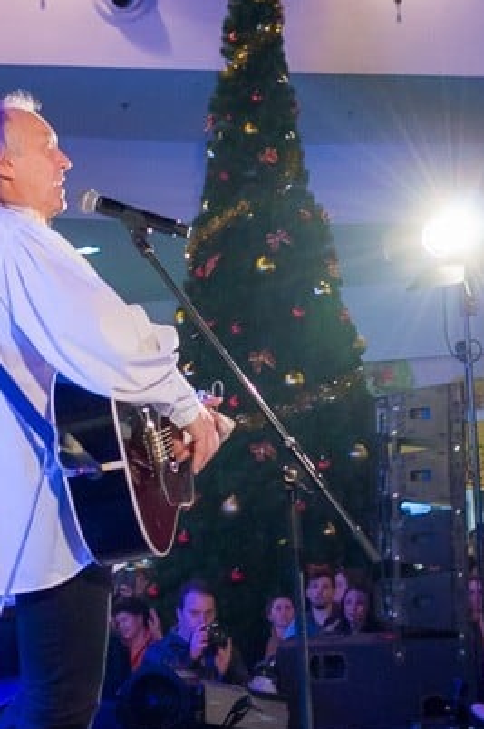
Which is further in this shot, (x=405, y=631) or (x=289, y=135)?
(x=289, y=135)

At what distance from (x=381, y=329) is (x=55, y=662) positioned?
1337 cm

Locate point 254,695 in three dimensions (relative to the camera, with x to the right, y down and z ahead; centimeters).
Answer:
(7, 179, 690)

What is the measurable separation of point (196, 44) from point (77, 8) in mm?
988

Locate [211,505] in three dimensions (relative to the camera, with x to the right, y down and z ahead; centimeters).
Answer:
(-21, 97, 889)

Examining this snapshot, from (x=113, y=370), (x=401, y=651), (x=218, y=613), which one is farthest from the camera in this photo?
(x=218, y=613)

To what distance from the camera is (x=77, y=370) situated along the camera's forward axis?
2.58m

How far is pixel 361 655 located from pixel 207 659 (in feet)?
2.89

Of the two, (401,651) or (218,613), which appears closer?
(401,651)

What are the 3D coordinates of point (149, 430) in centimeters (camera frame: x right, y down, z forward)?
(-20, 14, 274)

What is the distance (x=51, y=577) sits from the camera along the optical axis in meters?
2.62

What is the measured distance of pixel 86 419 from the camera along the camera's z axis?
2.63m

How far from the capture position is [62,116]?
11.4m

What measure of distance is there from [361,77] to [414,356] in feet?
17.5

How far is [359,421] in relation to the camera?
905cm

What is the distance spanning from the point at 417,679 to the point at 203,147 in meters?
6.49

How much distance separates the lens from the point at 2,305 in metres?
2.69

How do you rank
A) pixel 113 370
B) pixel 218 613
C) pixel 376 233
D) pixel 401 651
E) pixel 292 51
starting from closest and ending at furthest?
pixel 113 370 → pixel 401 651 → pixel 218 613 → pixel 292 51 → pixel 376 233

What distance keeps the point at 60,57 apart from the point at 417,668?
547cm

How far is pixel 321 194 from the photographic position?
12.8 m

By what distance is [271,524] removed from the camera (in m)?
8.81

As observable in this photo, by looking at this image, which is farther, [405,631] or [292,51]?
[292,51]

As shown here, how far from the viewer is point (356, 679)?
24.0 feet
